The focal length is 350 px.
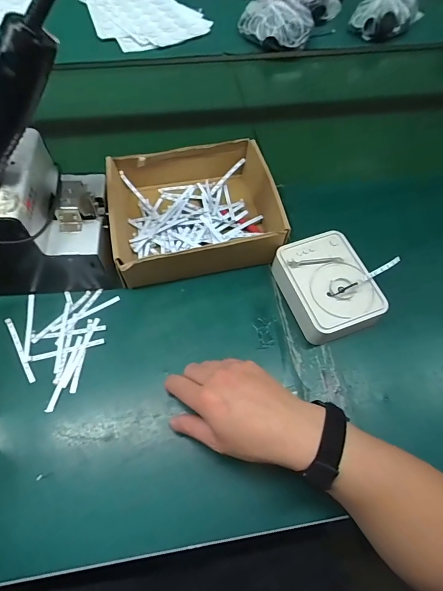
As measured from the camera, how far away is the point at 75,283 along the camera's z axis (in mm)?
450

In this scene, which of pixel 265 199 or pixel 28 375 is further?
pixel 265 199

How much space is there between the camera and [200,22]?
79.7cm

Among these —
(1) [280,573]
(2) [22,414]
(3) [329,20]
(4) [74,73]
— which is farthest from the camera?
(3) [329,20]

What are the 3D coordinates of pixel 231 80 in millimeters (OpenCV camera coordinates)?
(21, -440, 707)

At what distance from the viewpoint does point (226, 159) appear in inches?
20.48

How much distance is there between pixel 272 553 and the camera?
0.432 meters

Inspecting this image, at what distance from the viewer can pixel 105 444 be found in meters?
0.369

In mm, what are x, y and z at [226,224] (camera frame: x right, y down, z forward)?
(7, -99, 482)

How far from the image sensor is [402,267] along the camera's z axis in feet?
2.489

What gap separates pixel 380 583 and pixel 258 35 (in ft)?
3.154

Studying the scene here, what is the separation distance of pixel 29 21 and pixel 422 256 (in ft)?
2.307

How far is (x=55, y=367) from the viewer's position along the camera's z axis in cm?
40.1

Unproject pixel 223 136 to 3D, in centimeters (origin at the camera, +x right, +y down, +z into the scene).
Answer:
(0.4, -31.0, 67.5)

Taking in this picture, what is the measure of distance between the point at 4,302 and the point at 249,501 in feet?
1.223

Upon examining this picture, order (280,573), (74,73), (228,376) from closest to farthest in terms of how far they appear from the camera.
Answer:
(228,376), (280,573), (74,73)

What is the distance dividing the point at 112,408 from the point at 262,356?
18.1 cm

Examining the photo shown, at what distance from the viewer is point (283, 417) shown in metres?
0.296

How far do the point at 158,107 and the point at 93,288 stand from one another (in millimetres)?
479

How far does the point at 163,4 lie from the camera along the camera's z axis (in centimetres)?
83.7

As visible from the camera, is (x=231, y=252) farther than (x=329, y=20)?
No

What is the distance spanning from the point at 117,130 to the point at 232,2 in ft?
1.457

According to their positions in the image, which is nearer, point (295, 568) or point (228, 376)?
point (228, 376)
